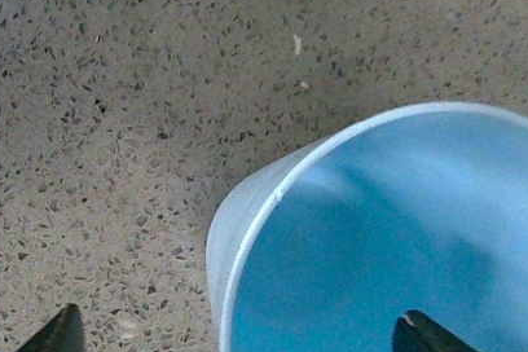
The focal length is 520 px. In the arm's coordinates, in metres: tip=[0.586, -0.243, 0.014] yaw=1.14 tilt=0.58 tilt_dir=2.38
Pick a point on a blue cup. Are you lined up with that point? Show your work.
Blue cup: at (453, 210)
Spot straight below the gripper: (172, 286)
Error right in the image ≈ 0.059 m
Error up in the image ≈ 0.024 m
Image right, in the arm's axes = (cos(yaw), sin(yaw)) = (cos(1.14), sin(1.14)) = (0.418, 0.909)
Image up, in the arm's axes = (-sin(yaw), cos(yaw)) = (-0.909, 0.418)
Move = error right · image right + error up · image up = 0.059 · (0.418, 0.909) + 0.024 · (-0.909, 0.418) = (0.003, 0.064) m
Target = tip + move = (0.586, -0.243) + (0.003, 0.064) = (0.589, -0.179) m
Distance to move = √(0.003² + 0.064²) = 0.064 m
Lined up (within 0.02 m)? 0.064 ≥ 0.02, so no
